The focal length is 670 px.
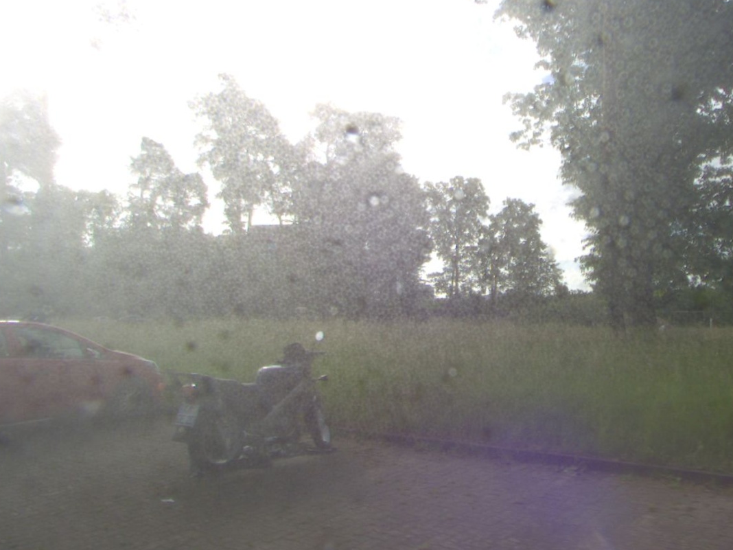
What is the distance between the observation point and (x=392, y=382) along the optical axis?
878 centimetres

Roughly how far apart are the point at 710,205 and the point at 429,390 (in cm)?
2033

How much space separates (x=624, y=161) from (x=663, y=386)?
14775 mm

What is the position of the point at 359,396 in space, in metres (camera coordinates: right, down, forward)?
(-0.07, 1.59, 9.13)

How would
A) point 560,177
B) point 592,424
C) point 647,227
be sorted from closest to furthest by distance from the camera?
point 592,424, point 647,227, point 560,177

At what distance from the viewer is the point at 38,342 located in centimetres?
1047

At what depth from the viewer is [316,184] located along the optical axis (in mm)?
60846

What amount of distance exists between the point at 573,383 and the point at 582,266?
20748 millimetres

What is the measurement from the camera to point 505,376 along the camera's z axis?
28.2 feet

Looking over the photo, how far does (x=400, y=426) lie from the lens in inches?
320

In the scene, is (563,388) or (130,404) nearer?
(563,388)

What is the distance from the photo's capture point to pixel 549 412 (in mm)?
7608

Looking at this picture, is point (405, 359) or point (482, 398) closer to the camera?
point (482, 398)

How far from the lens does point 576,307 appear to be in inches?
2936

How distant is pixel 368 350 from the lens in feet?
29.1

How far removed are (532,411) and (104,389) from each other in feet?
19.4

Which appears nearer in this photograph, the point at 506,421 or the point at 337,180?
the point at 506,421

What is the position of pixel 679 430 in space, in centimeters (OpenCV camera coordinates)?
(322, 153, 661)

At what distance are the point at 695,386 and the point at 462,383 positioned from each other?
2692mm

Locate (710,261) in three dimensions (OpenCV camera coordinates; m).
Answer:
(13.86, -0.53, 26.02)

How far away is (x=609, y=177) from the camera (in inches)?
802

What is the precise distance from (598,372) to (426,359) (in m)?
2.33

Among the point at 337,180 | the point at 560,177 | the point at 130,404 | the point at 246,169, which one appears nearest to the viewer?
the point at 130,404
